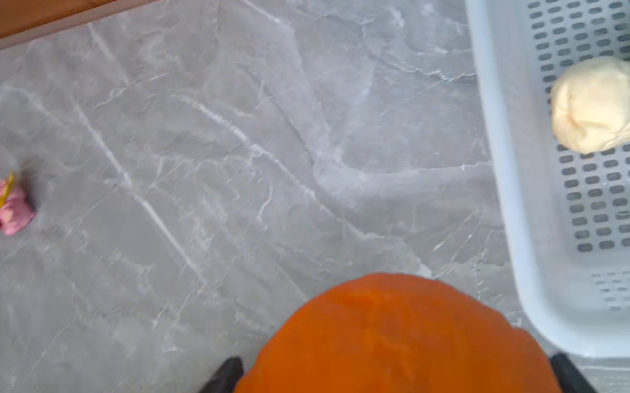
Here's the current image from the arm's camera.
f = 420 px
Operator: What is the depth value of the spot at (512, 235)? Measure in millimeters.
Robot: 238 mm.
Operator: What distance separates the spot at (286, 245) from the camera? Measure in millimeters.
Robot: 433 mm.
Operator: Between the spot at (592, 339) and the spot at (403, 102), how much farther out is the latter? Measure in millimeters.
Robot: 172 mm.
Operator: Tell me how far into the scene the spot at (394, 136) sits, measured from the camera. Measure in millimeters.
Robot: 389 mm.
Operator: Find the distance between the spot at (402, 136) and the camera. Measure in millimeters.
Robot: 385 mm.
